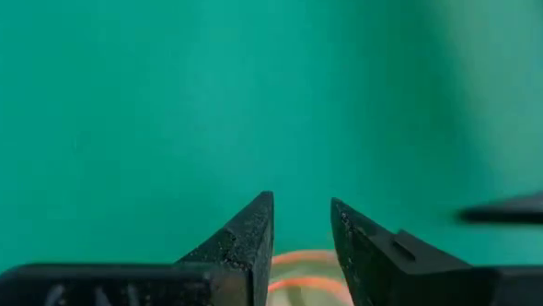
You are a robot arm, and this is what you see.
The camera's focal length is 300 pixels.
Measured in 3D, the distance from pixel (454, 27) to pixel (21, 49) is 333 mm.
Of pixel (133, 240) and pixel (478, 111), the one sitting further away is pixel (478, 111).
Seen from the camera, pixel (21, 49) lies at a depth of 173 mm.
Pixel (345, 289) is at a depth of 190 mm.
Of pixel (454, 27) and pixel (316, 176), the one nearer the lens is pixel (316, 176).
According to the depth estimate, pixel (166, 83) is 191 mm from the camera.
